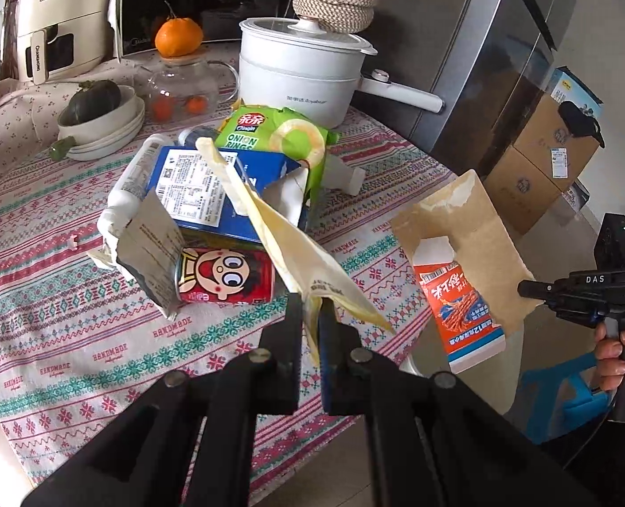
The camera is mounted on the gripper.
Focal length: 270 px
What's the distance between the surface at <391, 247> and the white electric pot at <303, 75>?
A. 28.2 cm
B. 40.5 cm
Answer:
A
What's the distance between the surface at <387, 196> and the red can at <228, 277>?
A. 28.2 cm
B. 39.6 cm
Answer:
A
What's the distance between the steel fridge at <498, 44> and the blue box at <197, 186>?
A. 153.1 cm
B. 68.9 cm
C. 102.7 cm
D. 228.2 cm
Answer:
B
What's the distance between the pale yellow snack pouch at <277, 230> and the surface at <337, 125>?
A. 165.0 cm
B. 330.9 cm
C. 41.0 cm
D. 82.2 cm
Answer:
C
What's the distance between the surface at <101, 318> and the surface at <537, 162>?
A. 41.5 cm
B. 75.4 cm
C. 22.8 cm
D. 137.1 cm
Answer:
D
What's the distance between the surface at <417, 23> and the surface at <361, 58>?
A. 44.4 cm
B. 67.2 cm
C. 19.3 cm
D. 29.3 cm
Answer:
D
